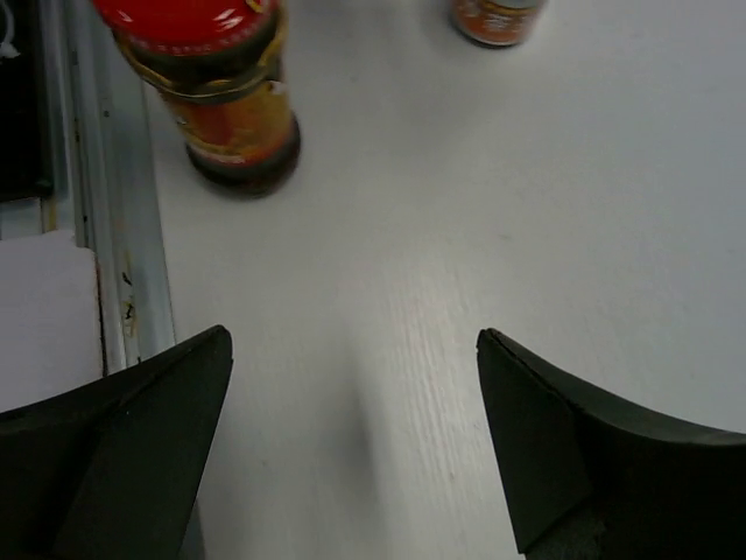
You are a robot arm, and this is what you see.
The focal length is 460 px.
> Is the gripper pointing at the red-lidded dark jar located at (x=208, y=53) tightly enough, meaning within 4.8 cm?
no
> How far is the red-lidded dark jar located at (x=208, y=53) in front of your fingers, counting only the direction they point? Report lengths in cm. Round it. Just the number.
9
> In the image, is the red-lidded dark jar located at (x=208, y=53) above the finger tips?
yes
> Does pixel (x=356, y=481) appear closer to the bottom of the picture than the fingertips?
yes
